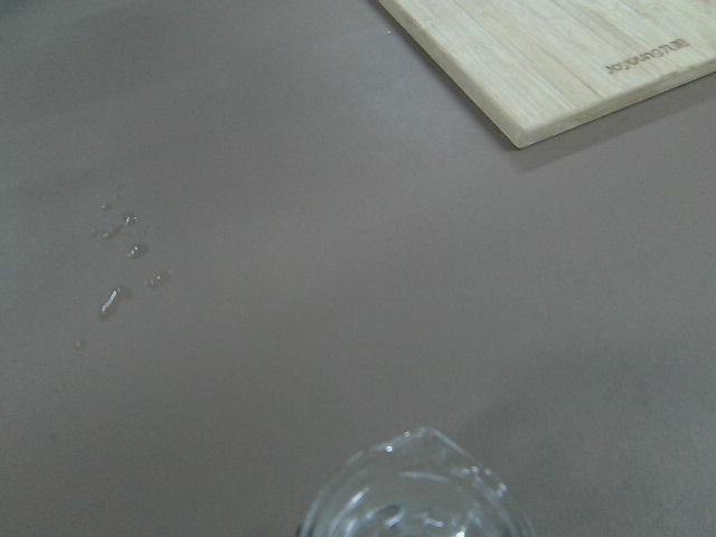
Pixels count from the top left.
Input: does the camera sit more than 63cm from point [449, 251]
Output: No.
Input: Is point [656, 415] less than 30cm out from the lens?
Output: Yes.
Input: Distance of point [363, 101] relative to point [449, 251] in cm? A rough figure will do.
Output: I'd say 15cm.
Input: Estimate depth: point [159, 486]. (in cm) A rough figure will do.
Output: Close to 25cm.
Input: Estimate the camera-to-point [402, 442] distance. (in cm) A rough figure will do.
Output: Estimated at 25cm.
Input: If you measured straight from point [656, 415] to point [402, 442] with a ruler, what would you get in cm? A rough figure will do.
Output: Close to 12cm.
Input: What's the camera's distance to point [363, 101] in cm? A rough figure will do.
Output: 39cm, roughly.
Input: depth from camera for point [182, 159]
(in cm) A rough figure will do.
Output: 38cm, roughly.
